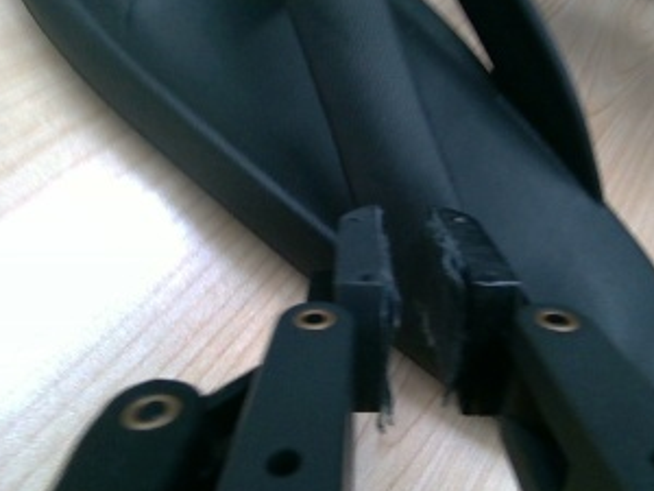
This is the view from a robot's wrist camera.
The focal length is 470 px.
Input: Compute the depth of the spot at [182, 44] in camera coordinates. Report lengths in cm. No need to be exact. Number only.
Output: 13
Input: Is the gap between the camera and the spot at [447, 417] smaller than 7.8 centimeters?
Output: Nope.
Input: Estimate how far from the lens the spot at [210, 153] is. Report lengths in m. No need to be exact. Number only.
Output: 0.11
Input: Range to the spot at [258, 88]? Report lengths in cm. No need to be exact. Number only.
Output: 13
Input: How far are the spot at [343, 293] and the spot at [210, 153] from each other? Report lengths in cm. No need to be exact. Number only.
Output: 5
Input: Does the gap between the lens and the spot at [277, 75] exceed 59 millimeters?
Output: Yep.
